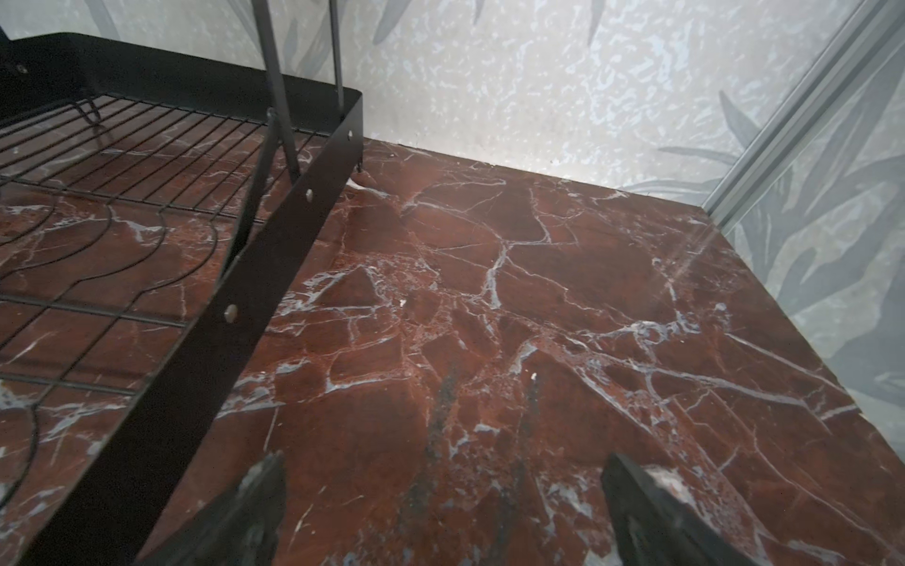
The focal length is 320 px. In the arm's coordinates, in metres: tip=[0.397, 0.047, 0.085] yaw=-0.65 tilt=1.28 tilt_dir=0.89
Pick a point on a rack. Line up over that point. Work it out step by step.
Rack: pixel (255, 265)
Spot straight below the gripper: (423, 531)
Gap right in the image ≈ -0.094 m
Gap up in the image ≈ 0.088 m
Image right, in the arm's axes = (cos(yaw), sin(yaw)) = (cos(-0.65), sin(-0.65)) = (0.796, -0.605)
Image up, in the arm's axes = (-sin(yaw), cos(yaw)) = (0.605, 0.796)
Move = gap right · image right + gap up · image up = -0.094 · (0.796, -0.605) + 0.088 · (0.605, 0.796) = (-0.022, 0.127) m
New position = tip + move = (0.397, 0.047) + (-0.022, 0.127) = (0.375, 0.174) m
Length of the move = √((-0.022)² + 0.127²) = 0.129 m
Lined up already (within 0.02 m)? 0.129 ≥ 0.02, so no
